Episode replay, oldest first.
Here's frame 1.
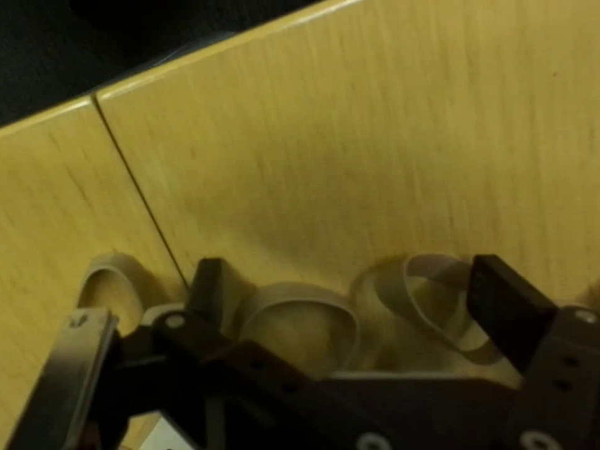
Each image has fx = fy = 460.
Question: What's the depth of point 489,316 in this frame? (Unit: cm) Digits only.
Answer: 15.7

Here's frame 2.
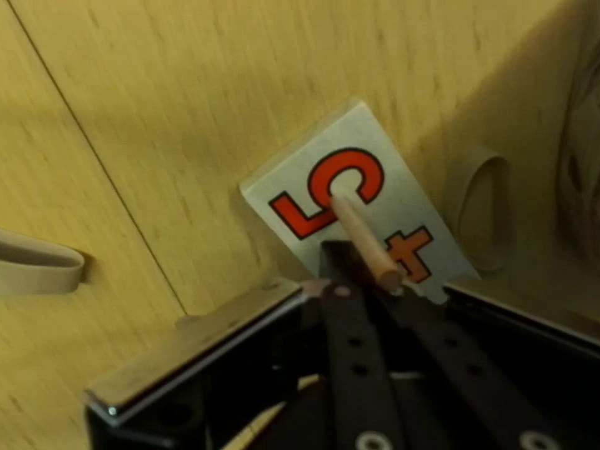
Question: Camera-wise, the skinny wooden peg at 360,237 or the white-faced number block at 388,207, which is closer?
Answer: skinny wooden peg

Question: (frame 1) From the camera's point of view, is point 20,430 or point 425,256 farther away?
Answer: point 425,256

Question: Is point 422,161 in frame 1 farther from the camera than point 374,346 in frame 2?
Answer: yes

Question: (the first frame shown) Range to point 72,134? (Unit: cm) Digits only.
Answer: 13.0

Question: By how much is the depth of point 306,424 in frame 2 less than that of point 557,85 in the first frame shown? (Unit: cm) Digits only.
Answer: 6.2

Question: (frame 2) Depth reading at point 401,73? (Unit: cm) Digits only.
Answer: 16.3

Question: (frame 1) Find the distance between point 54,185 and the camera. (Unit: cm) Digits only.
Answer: 13.5

